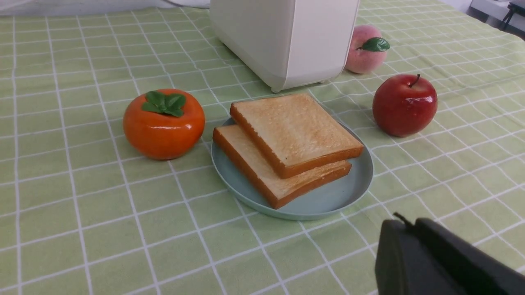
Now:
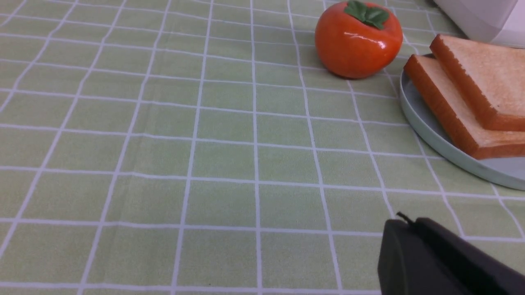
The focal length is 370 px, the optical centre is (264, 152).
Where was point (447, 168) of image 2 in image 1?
[263, 220]
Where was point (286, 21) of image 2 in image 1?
[100, 112]
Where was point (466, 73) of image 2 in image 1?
[258, 135]
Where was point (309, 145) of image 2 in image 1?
[140, 245]
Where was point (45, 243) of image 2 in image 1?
out of view
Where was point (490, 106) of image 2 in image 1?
[280, 161]
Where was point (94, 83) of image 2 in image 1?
out of view
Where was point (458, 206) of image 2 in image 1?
[274, 253]
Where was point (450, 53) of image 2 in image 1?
[244, 119]
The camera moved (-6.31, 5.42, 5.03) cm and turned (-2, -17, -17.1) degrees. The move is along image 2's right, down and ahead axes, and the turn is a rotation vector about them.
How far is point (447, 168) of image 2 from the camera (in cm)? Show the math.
Same point in image 1: (263, 220)
Lens distortion: small
Corrected for the turn = (263, 220) rotated by (2, 17, 17.1) degrees = (355, 222)
Parallax in x = 355 − 447 = -92 px
Pixels from centre = 355 − 264 = 91 px
Depth = (focal length × move right − pixels from centre × move ahead) ÷ parallax = (370 × (-6.31) − 91 × 5.03) ÷ (-92) = (-2334.7 − 457.73) ÷ (-92) = -2792.43 ÷ (-92) = 30.4 cm
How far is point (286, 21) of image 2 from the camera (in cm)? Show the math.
Same point in image 1: (100, 112)
Lens distortion: small
Corrected for the turn = (100, 112) rotated by (2, 17, 17.1) degrees = (236, 75)
Parallax in y = 75 − 21 = 54 px
Pixels from centre = 75 − 152 = -77 px
Depth = (focal length × move down − pixels from centre × move ahead) ÷ parallax = (370 × 5.42 − (-77) × 5.03) ÷ 54 = (2005.4 − (-387.31)) ÷ 54 = 2392.71 ÷ 54 = 44.3 cm
